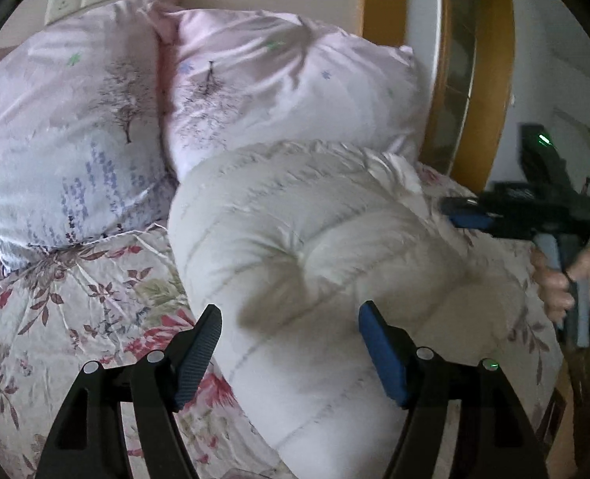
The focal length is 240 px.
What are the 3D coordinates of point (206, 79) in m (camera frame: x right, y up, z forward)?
(-0.127, 0.231, 0.277)

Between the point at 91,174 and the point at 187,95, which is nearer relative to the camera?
the point at 91,174

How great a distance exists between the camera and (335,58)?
327 mm

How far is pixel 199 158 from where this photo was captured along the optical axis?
0.31 meters

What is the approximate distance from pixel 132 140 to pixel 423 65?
80.1 cm

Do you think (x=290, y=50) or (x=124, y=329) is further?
(x=290, y=50)

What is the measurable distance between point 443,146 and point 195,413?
1828 millimetres

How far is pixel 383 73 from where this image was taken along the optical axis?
359 mm

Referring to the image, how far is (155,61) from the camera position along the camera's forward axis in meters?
0.24

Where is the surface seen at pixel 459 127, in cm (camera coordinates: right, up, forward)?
(118.1, 81.3, 131.0)

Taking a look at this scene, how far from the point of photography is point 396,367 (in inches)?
2.72

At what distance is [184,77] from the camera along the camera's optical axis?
0.874 feet

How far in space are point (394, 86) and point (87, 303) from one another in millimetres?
606

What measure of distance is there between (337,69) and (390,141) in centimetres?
17.0

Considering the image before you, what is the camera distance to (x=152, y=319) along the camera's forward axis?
0.21 meters

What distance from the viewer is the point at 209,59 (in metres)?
0.26

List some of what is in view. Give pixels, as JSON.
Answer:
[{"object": "floral bedspread", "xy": [56, 310]}, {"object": "puffy white quilted garment", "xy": [312, 264]}]

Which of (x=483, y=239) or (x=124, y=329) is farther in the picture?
(x=483, y=239)
